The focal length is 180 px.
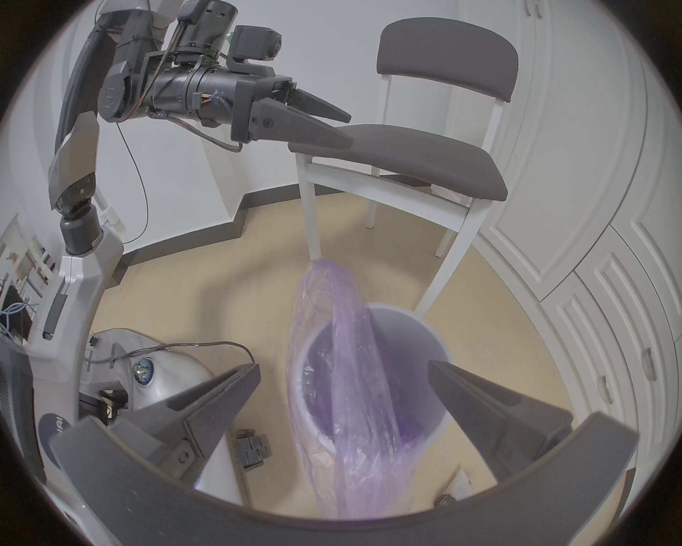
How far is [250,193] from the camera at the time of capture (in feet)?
3.022

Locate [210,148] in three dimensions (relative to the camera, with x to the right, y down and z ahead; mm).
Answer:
(-515, -493, 541)

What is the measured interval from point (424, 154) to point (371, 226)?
23.36 inches

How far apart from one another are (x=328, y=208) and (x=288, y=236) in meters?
0.284

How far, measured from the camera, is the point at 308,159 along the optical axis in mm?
329

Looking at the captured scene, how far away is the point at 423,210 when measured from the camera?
10.50 inches

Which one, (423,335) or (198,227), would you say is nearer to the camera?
(423,335)

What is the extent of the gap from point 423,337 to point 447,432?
12.42 inches

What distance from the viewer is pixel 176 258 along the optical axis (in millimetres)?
728

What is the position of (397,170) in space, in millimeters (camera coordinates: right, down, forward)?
(78, -144, 232)

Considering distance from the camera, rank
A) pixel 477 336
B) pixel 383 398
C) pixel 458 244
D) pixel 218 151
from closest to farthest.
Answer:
pixel 383 398 < pixel 458 244 < pixel 477 336 < pixel 218 151

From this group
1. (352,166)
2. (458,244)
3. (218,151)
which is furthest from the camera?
(352,166)

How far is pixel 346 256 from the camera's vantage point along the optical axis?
710 millimetres

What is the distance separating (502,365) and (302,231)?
91.2 cm

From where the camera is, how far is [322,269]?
0.287 meters

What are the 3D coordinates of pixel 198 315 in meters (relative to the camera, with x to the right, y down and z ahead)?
(-0.501, 0.146, 0.537)

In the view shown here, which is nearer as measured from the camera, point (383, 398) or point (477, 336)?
point (383, 398)

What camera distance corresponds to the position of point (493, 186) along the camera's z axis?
0.176 m

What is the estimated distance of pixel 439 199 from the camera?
24.4 cm

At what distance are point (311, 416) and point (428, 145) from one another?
46.1cm

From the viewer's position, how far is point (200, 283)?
24.78 inches

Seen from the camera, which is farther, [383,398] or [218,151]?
[218,151]

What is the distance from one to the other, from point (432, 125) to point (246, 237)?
122.1 cm
